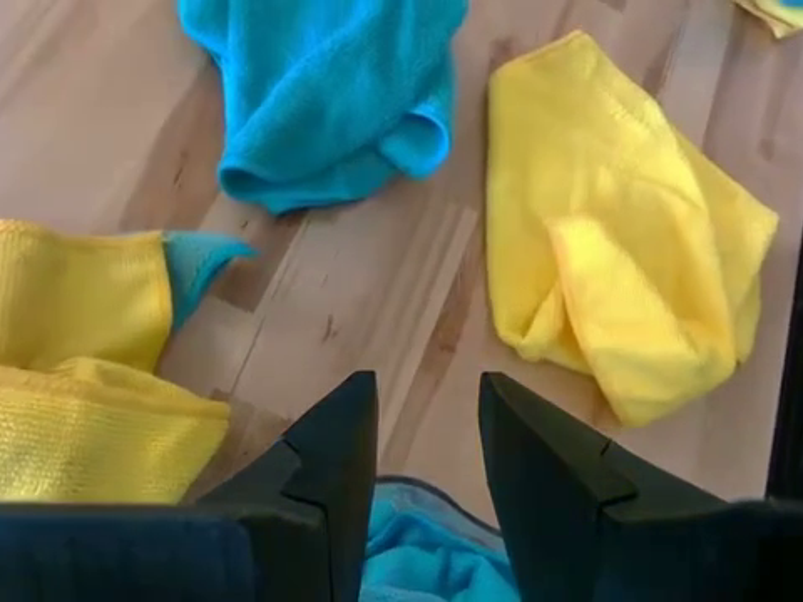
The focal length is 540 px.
Q: Determine the vertical component, in the gripper camera image, of the yellow towel at (10, 407)'s offset from the gripper's pointing line. Report lengths in cm. Tell me briefly.
A: Should be 3.0 cm down.
Q: L/R offset to the cloth at (628, 234) from the tips? Report lengths in cm. Tell me briefly.
A: Close to 13.2 cm right.
Q: Along the approach axis, how far is the cloth at (628, 234) ahead of the jaws? Report lengths in cm. Answer in a sentence.
A: That'd be 21.7 cm.
Q: What left-right shift would put the TCP in line with the yellow towel at (10, 407)? Report lengths in cm. Tell me briefly.
A: Approximately 12.5 cm left.
Q: Going 7 cm along the direction the fingers point: short of the yellow towel at (10, 407) still?
A: no
